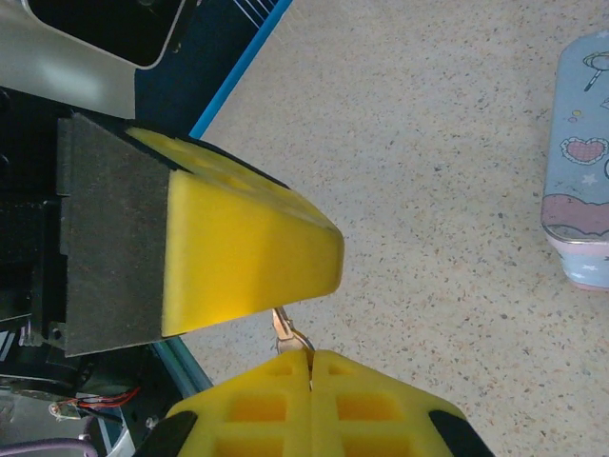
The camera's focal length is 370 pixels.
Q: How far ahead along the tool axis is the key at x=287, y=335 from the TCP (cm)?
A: Roughly 0.6 centimetres.
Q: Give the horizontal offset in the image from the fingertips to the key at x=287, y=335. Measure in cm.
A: 0.6 centimetres left.
